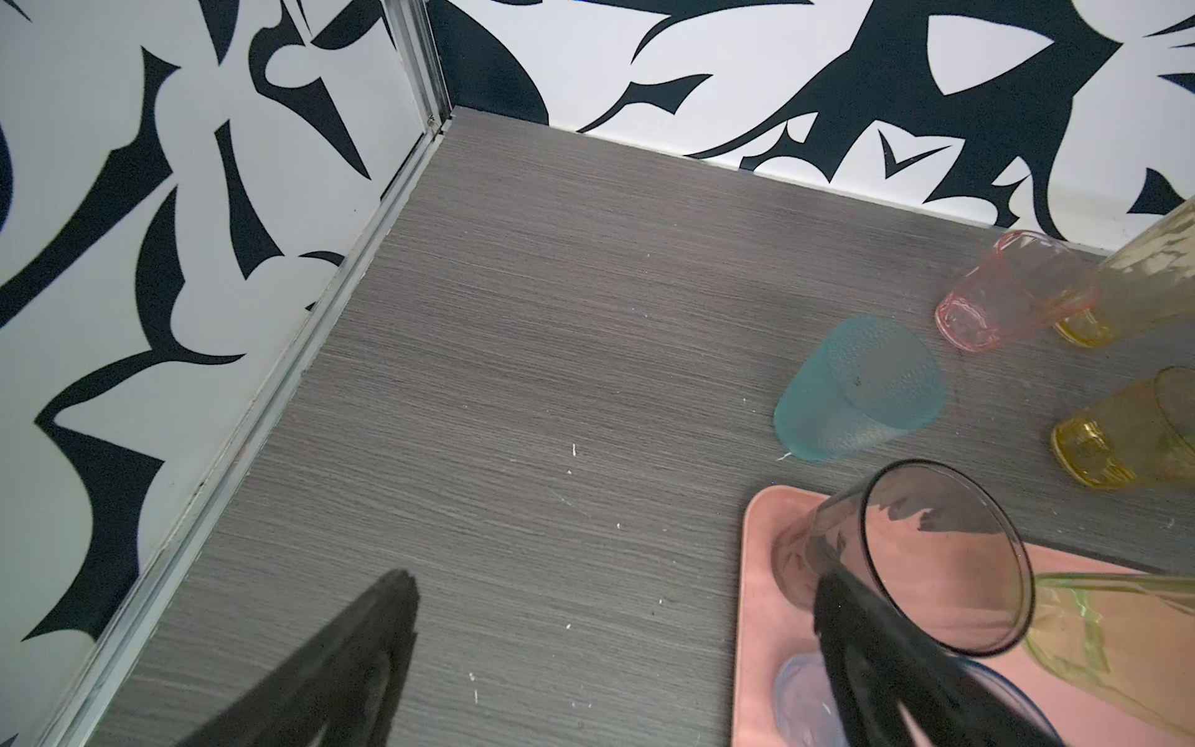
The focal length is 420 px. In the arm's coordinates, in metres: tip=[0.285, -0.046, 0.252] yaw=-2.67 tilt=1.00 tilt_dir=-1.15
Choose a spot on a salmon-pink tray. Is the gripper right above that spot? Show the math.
Salmon-pink tray: at (773, 626)
Going straight down, the gripper lands at: (581, 612)
Offset right in the picture: about 0.142 m
Offset up in the picture: about -0.010 m
Picture right, in the arm's axes = (cos(yaw), sin(yaw)) = (cos(-2.67), sin(-2.67)) = (-0.891, -0.454)
Picture up, in the arm's axes = (-sin(yaw), cos(yaw)) = (0.454, -0.891)
Move = offset right * picture right + offset up * picture up = 0.142 * (-0.891, -0.454) + (-0.010) * (0.454, -0.891) = (-0.131, -0.056) m
New position = tip + move = (0.285, -0.046) + (-0.131, -0.056) = (0.154, -0.102) m
Distance to move = sqrt((-0.131)^2 + (-0.056)^2) = 0.142 m
Lined up (within 0.02 m)? 0.142 >= 0.02, so no
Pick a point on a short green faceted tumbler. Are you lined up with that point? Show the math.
Short green faceted tumbler: at (865, 393)
Going straight down, the gripper lands at: (581, 612)
Offset right in the picture: about 0.178 m
Offset up in the picture: about 0.114 m
Picture right, in the arm's axes = (cos(yaw), sin(yaw)) = (cos(-2.67), sin(-2.67)) = (-0.891, -0.454)
Picture up, in the arm's axes = (-sin(yaw), cos(yaw)) = (0.454, -0.891)
Move = offset right * picture right + offset up * picture up = 0.178 * (-0.891, -0.454) + 0.114 * (0.454, -0.891) = (-0.107, -0.182) m
New position = tip + move = (0.285, -0.046) + (-0.107, -0.182) = (0.178, -0.228) m
Distance to move = sqrt((-0.107)^2 + (-0.182)^2) = 0.211 m
Lined up (within 0.02 m)? 0.211 >= 0.02, so no
